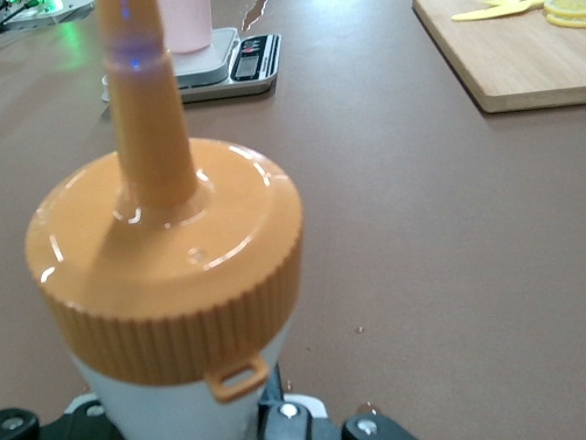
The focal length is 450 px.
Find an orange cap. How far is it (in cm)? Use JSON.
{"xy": [164, 248], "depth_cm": 7.5}
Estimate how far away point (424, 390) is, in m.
0.208
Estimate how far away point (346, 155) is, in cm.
36.9
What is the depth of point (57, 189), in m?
0.087
